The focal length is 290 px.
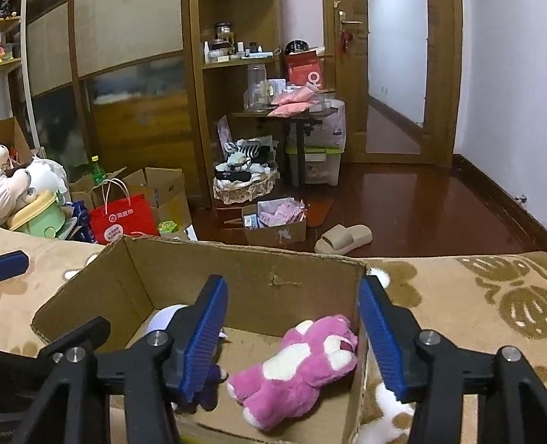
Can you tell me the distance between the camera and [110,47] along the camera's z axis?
1.048 metres

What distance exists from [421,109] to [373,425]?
1.952 m

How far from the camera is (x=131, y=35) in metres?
1.017

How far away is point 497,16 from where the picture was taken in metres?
0.938

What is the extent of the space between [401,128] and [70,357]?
6.656ft

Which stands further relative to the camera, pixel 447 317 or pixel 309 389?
pixel 447 317

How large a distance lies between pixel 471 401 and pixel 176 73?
1463 millimetres

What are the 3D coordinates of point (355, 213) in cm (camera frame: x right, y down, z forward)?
(39.7, -4.1, 138.2)

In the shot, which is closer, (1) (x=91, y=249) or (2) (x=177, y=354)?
(2) (x=177, y=354)

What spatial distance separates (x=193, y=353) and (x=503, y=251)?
141.8 cm

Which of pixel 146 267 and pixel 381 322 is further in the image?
pixel 146 267

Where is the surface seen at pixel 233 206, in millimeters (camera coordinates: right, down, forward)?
(-170, -65, 1243)

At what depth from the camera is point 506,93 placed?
1.080m

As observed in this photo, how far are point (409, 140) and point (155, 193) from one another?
162.1cm

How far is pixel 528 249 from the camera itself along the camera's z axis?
97.3 centimetres

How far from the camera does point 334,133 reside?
139.1cm

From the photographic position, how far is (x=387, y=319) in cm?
8.7

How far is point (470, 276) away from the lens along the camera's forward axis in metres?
0.309

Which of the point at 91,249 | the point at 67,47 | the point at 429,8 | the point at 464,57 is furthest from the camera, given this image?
the point at 464,57

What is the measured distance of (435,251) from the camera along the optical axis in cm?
109.5

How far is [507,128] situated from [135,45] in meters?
1.922

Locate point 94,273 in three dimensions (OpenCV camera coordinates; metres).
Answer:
(-0.173, 0.051, 0.240)

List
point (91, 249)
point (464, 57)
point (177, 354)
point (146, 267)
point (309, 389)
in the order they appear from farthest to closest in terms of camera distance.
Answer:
point (464, 57) → point (91, 249) → point (146, 267) → point (309, 389) → point (177, 354)
